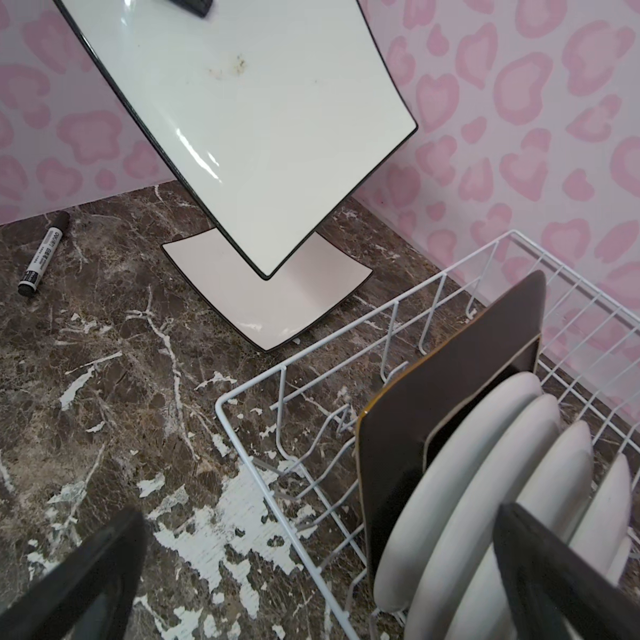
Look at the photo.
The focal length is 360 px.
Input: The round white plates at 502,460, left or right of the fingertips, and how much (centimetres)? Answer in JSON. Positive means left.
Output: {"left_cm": -10.7}
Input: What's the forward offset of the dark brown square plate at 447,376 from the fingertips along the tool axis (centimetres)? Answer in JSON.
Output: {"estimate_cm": 10.8}
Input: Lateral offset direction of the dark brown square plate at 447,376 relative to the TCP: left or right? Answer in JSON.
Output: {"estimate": "right"}
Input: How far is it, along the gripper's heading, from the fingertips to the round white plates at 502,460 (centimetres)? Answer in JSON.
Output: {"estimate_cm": 8.6}
